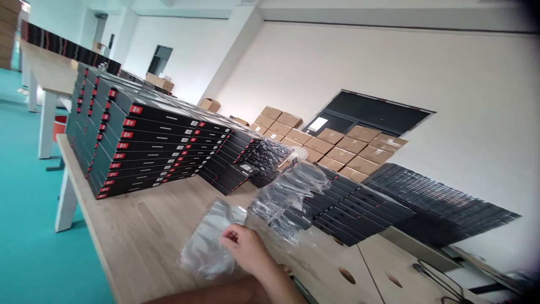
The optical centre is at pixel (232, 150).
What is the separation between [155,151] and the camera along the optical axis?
33.6 cm

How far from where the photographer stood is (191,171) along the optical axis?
561mm

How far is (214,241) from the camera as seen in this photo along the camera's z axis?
363 millimetres

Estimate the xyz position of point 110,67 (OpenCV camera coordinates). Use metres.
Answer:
(-1.790, -1.609, 1.970)

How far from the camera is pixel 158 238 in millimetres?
315

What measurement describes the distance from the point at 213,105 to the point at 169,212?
325.9 centimetres

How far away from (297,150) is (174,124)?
6.533 feet

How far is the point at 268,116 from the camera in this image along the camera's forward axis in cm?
241.1

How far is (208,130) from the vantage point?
16.99 inches

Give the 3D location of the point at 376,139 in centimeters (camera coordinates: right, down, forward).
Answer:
(194.4, -17.9, 182.3)

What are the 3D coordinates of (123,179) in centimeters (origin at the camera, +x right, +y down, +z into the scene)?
(-27.3, 9.7, 33.5)

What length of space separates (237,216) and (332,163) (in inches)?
87.05

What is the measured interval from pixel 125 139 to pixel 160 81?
459.3 centimetres

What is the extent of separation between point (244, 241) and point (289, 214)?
9.34 inches

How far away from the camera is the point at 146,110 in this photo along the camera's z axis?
251 millimetres

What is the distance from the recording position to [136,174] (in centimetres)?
35.0

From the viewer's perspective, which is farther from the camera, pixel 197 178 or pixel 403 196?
pixel 403 196

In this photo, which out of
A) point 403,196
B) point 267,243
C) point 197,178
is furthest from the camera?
point 403,196

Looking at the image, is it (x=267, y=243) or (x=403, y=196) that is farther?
(x=403, y=196)

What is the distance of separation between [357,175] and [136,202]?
8.612 ft

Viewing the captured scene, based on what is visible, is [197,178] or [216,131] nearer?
[216,131]

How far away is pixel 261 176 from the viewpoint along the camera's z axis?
31.10 inches

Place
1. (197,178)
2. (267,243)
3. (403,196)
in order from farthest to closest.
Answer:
(403,196) → (197,178) → (267,243)
